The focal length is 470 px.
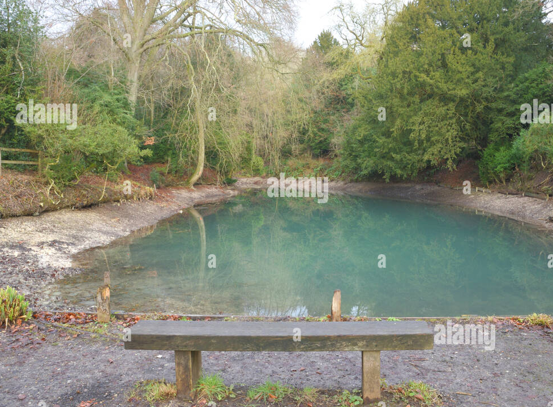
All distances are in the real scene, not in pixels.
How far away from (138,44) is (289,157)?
81.1 feet

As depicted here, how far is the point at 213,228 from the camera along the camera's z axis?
20.5m

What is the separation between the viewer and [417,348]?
4.05m

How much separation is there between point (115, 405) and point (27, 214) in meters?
12.8

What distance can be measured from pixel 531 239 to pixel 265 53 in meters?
15.4

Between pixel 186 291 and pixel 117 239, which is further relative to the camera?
pixel 117 239

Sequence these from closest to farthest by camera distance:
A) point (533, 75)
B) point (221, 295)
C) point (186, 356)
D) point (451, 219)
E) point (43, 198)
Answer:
point (186, 356)
point (221, 295)
point (43, 198)
point (451, 219)
point (533, 75)

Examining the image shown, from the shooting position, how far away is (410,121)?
2920 centimetres

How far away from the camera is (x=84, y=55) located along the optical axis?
2375 cm

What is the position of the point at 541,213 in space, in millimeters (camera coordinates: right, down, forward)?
(11550, 445, 20115)

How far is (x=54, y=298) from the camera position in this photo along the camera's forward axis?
9.08 metres

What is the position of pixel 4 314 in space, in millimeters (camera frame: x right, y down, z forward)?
(-3712, 1520, 6607)

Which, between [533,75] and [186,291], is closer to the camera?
[186,291]

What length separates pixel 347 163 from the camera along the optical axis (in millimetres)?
37801

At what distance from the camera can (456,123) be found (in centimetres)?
2876

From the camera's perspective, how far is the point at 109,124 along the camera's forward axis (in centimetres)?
1996

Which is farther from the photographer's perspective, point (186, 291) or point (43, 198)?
point (43, 198)

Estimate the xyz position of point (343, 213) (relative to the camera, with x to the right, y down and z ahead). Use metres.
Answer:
(3.82, 0.55, 26.60)

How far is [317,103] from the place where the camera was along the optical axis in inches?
1632

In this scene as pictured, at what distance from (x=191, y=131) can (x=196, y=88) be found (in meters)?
3.04

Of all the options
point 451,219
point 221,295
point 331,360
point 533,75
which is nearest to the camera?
point 331,360

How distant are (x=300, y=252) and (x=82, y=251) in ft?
22.4

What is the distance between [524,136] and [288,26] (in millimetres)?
13112
